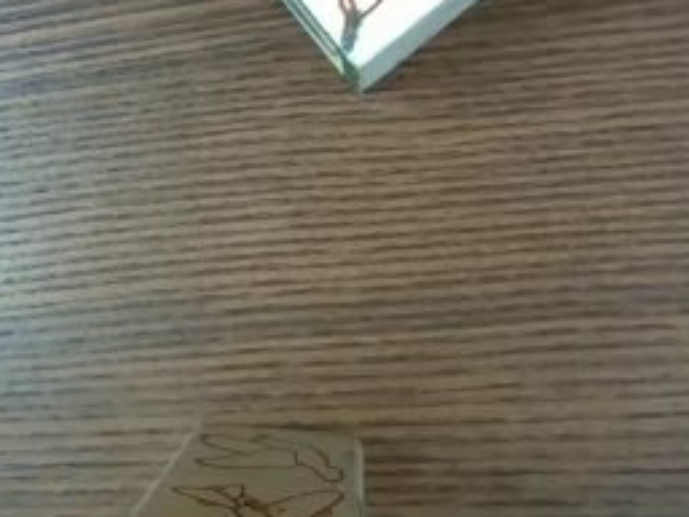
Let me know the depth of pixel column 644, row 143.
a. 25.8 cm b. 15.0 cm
b.
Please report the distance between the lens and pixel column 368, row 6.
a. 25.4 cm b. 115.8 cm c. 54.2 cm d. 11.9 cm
d.
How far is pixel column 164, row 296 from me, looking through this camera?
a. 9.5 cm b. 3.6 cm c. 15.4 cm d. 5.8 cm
c.
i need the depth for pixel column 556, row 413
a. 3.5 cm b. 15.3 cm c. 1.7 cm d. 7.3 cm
b.
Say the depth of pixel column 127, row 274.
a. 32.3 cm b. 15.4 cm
b.
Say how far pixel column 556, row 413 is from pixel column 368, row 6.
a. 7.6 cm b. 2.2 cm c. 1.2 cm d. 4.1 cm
a.
